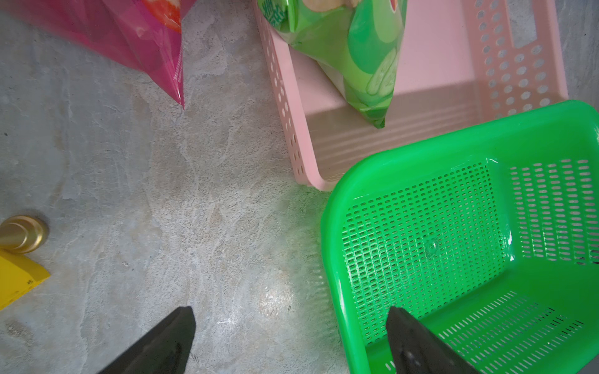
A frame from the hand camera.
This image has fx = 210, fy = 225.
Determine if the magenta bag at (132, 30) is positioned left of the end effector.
Yes
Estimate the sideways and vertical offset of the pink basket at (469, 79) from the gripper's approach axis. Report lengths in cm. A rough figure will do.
Right 26 centimeters; up 9 centimeters
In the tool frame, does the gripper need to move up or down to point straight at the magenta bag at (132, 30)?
Up
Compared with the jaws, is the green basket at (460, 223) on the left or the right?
Right
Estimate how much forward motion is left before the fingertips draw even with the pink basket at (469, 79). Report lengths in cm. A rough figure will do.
About 29 centimeters
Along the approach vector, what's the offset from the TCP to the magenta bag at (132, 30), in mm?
About 95 millimeters
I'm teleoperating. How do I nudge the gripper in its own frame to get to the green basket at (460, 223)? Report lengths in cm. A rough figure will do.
Right 24 centimeters; down 8 centimeters; forward 19 centimeters
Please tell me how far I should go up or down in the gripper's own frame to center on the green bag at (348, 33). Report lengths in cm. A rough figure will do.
Up 11 centimeters
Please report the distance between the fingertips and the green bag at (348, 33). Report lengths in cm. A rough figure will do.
About 15 centimeters
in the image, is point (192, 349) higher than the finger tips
No
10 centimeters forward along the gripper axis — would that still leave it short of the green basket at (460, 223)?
Yes
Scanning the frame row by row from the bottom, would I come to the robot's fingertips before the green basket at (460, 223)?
Yes
